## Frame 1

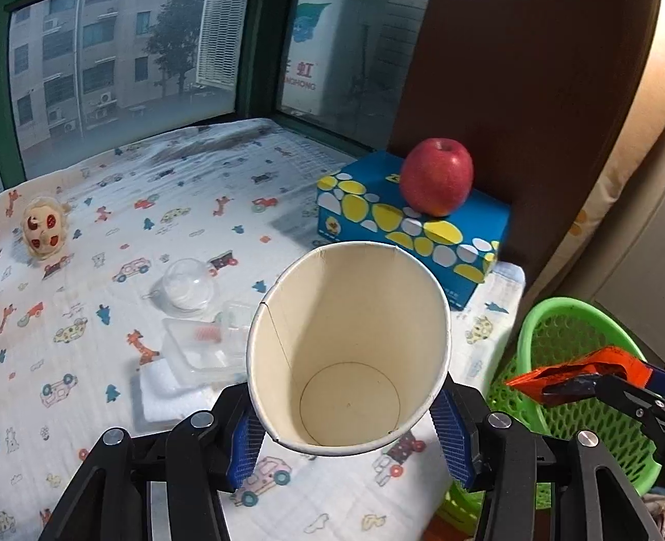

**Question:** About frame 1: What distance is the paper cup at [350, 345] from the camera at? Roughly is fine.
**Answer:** about 14 cm

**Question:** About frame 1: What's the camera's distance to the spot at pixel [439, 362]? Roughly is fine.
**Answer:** about 9 cm

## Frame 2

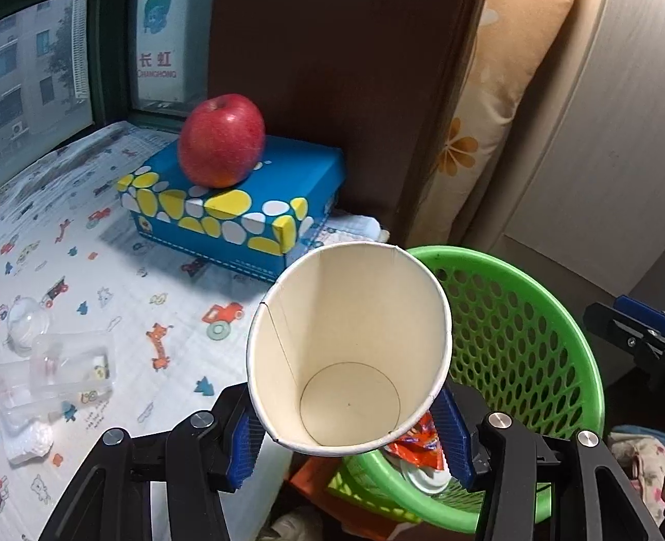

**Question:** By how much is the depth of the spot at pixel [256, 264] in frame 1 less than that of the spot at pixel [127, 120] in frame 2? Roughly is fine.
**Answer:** 24 cm

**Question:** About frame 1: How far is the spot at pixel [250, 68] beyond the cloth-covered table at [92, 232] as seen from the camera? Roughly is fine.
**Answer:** about 28 cm

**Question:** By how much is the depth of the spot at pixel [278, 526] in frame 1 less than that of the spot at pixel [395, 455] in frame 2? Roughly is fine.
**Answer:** 15 cm

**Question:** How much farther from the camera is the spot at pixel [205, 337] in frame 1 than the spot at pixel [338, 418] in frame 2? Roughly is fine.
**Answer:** 12 cm

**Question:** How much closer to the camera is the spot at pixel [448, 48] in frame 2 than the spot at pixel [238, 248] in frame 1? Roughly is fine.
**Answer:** 15 cm

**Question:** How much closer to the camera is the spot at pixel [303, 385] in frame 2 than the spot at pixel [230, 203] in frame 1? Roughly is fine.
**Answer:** 33 cm

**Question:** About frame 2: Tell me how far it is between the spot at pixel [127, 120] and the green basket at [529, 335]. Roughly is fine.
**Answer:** about 92 cm

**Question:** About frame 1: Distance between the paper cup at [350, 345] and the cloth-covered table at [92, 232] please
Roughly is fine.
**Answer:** about 45 cm

